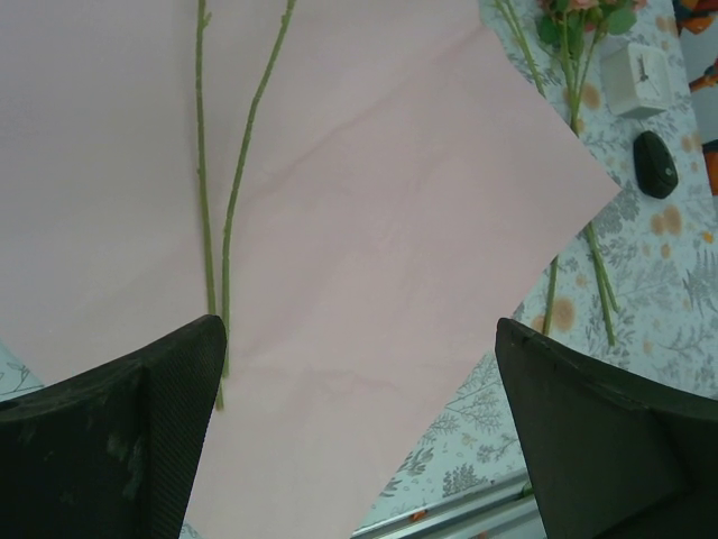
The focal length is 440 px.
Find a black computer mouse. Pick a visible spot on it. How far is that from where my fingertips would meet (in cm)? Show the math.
Where the fingertips would meet: pixel (358, 325), depth ≈ 14.9 cm
Black computer mouse: pixel (656, 173), depth ≈ 58.5 cm
Forward = object depth − fingertip depth = 58.5 − 14.9 = 43.6 cm
Right of the fingertips ≈ 40.5 cm
Down from the fingertips ≈ -14.9 cm
Straight-line distance = √(forward² + right² + down²) = √(43.6² + 40.5² + (-14.9)²) = 61.3 cm
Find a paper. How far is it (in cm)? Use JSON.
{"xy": [415, 188], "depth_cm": 43.5}
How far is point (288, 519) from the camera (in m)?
0.34
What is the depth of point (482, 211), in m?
0.47
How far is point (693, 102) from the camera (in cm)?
76.4
